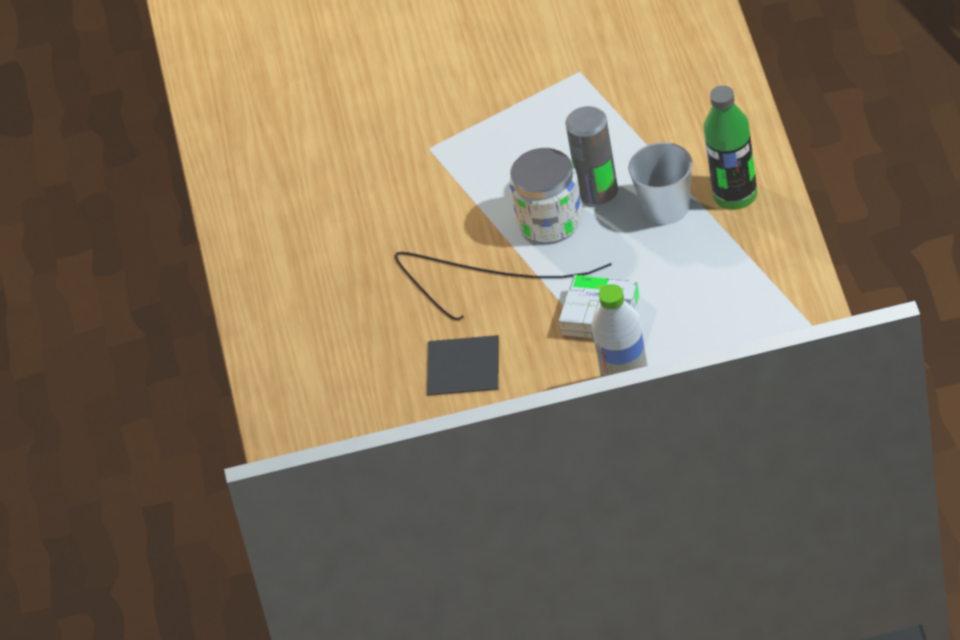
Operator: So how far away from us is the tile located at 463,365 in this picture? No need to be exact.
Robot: 5.3m
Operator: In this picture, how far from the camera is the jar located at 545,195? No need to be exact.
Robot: 5.4m
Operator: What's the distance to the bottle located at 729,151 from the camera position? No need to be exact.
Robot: 5.4m
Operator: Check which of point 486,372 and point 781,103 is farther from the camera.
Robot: point 781,103
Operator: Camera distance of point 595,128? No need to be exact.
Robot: 5.4m
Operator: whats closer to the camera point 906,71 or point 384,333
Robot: point 384,333
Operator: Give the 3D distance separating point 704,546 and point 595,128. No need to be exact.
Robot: 0.7m
